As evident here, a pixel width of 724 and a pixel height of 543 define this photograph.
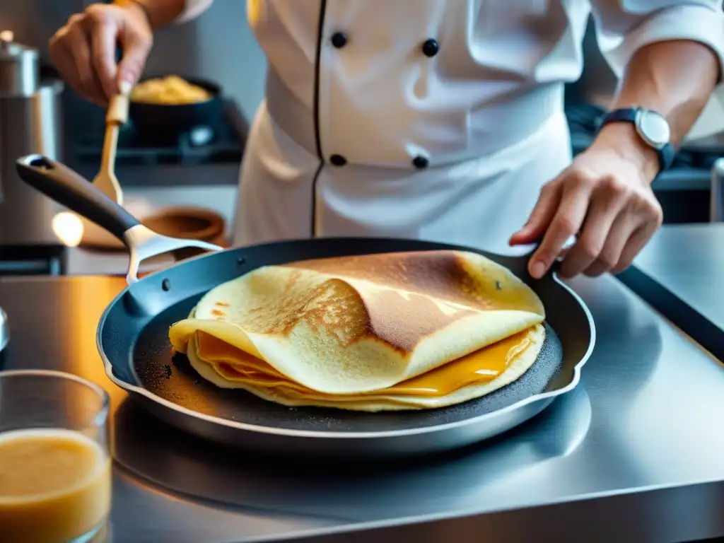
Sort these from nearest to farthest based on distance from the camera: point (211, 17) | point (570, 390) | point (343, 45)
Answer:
point (570, 390) → point (343, 45) → point (211, 17)

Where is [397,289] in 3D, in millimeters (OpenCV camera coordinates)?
(40, 20, 965)

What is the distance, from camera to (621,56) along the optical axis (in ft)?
4.55

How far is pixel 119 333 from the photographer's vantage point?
0.91m

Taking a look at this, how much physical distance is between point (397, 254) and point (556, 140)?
610mm

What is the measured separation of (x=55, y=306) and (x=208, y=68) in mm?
1980

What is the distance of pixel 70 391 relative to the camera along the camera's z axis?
64 centimetres

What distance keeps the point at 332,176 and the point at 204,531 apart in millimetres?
920

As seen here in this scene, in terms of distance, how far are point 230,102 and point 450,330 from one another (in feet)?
6.90

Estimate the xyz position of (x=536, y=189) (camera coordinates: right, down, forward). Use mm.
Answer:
(311, -146, 1512)

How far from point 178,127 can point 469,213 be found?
3.89ft

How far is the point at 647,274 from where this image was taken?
117 centimetres

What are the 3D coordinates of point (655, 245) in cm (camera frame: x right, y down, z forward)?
(47, -4, 135)

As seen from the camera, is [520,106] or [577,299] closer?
[577,299]

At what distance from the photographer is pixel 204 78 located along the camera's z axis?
2.90 m

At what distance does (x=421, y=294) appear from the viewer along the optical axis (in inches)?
38.2

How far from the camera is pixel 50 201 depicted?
2.31 metres

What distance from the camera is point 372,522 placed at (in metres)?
0.65

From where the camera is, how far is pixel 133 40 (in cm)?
142

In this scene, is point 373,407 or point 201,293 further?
point 201,293

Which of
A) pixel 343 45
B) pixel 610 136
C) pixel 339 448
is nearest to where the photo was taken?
pixel 339 448

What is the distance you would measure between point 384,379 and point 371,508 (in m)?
0.15

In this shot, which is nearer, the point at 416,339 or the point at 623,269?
the point at 416,339
